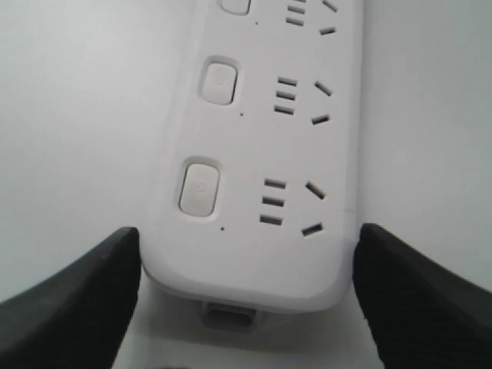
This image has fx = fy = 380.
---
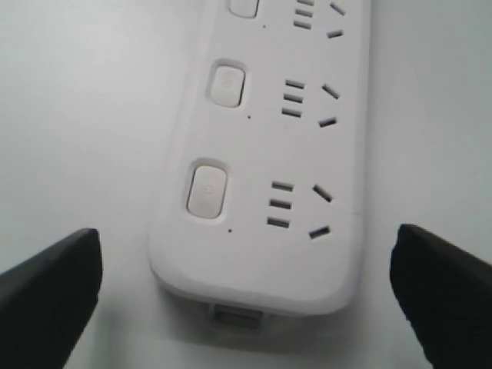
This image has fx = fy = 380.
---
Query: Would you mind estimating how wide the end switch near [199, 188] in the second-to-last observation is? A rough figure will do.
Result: Approximately 11 mm.
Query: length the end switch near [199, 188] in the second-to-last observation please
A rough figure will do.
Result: Approximately 18 mm.
